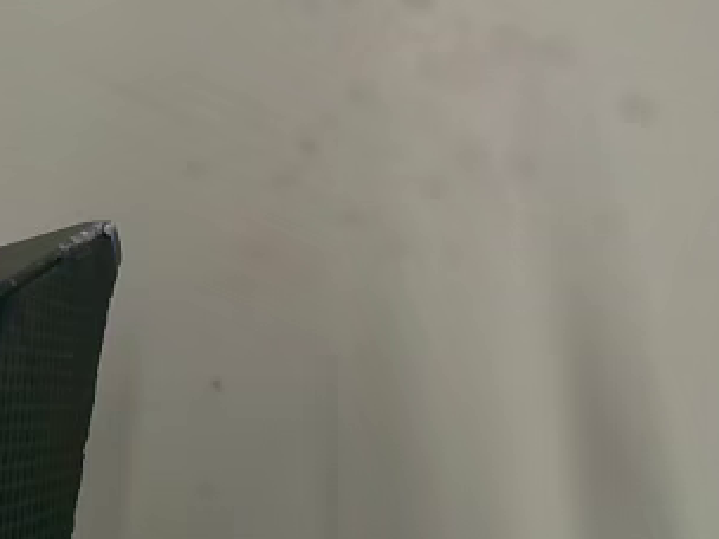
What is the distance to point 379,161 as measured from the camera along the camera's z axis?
174mm

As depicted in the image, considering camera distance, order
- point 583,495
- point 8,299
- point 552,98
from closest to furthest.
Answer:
point 8,299 → point 583,495 → point 552,98

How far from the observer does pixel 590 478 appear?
15.2 centimetres

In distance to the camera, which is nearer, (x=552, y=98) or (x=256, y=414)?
(x=256, y=414)

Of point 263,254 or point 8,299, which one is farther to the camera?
point 263,254

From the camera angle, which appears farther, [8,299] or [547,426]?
[547,426]

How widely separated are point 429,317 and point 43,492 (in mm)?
92

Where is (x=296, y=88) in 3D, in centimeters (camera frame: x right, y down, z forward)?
(-1.2, -3.6, 17.9)

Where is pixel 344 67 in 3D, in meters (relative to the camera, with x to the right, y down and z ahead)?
(-0.003, -0.040, 0.182)

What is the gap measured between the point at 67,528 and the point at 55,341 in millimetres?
17

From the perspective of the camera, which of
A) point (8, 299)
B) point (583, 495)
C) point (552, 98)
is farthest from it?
point (552, 98)

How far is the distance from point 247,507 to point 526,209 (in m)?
0.073

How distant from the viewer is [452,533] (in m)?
0.147

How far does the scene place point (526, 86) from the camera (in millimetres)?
185

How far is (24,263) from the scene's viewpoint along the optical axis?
80mm

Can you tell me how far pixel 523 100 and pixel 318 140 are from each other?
43 millimetres

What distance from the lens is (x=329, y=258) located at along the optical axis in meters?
0.165

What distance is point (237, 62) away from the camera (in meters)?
0.180

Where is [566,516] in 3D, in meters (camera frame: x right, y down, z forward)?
(0.032, 0.038, 0.150)

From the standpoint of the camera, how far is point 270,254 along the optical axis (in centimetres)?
16.4

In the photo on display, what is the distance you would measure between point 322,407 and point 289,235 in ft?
0.104

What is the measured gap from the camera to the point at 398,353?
15.9 centimetres
